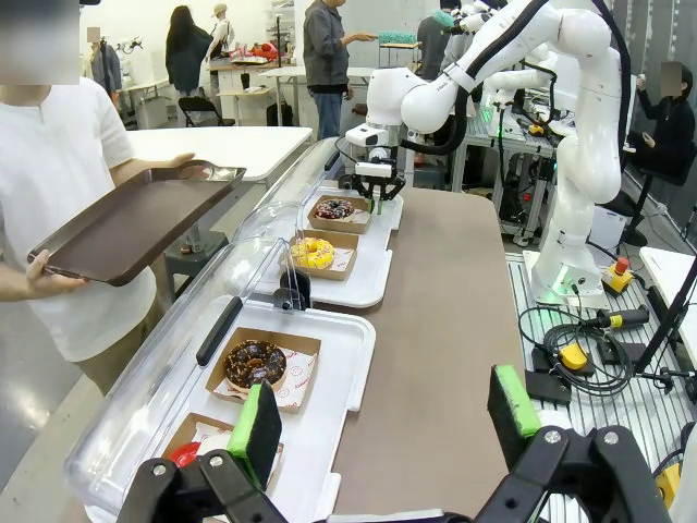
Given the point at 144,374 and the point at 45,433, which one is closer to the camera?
the point at 144,374

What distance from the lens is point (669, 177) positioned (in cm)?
202.7

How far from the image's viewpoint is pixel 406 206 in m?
1.029

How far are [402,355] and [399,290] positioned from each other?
0.164 meters

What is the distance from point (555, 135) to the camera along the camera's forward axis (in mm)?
2148

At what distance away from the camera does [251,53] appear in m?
3.984

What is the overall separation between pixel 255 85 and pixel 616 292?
14.396ft

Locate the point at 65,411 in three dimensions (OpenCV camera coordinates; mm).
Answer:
(-1300, 667, 1406)

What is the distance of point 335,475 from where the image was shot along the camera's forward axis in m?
0.426

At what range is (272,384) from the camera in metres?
0.536

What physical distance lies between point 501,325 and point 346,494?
1.341 ft

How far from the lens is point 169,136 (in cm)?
170.9

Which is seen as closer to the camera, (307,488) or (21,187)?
(307,488)

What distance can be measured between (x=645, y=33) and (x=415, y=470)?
4.530 meters

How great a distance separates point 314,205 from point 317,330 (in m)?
0.398

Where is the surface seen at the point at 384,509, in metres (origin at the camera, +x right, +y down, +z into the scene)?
(0.045, 0.292, 0.412)

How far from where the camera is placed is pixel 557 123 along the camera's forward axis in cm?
217.0

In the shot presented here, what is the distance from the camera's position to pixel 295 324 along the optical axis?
2.135ft

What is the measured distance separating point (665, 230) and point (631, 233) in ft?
2.486

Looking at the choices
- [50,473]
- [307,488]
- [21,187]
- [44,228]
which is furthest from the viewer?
[50,473]

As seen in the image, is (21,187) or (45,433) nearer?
(21,187)

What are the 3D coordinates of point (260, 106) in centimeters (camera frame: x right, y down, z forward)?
(-102.1, -189.6, 432.7)

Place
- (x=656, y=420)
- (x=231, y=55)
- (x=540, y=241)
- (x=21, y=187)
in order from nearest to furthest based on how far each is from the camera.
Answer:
(x=21, y=187), (x=656, y=420), (x=540, y=241), (x=231, y=55)
